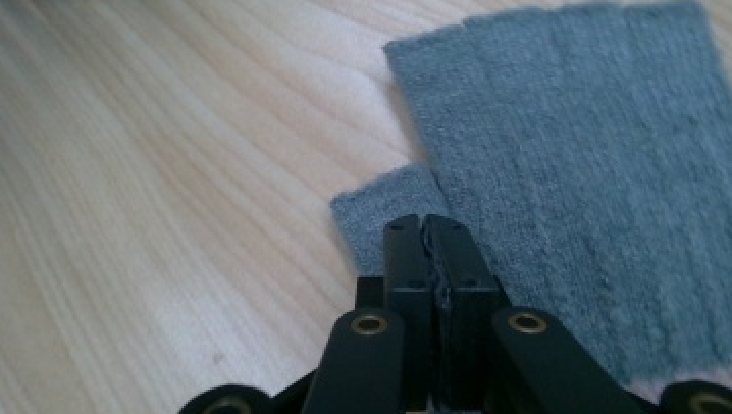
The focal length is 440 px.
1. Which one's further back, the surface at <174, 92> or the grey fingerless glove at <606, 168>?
The surface at <174, 92>
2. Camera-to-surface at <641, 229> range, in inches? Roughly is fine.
Approx. 4 inches
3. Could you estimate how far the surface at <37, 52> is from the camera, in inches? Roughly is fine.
Approx. 6 inches
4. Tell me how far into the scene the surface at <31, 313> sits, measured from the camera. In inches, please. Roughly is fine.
Approx. 5 inches
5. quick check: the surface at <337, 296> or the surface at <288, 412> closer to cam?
The surface at <288, 412>
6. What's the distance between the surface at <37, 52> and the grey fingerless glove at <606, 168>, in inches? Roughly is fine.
Approx. 7 inches
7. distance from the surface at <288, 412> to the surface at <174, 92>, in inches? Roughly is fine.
Approx. 4 inches
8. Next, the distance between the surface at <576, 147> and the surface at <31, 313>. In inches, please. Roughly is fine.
Approx. 6 inches
